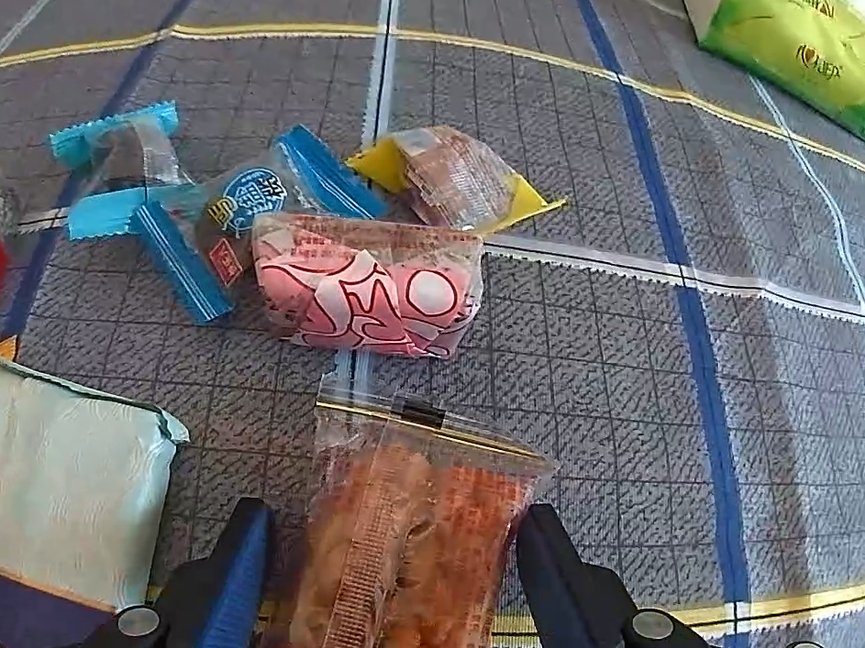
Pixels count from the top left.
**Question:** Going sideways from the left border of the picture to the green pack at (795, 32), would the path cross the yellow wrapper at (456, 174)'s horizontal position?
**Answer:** yes

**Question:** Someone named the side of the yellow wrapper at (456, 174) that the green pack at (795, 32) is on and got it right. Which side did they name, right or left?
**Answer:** right

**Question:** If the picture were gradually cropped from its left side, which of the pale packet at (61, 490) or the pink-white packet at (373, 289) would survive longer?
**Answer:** the pink-white packet

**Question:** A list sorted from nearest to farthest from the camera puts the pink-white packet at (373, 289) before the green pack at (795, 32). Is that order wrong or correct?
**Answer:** correct

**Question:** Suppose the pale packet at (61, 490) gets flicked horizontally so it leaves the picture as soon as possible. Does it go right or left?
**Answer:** left

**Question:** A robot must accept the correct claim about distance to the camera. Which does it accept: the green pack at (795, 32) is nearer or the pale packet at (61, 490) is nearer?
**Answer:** the pale packet is nearer

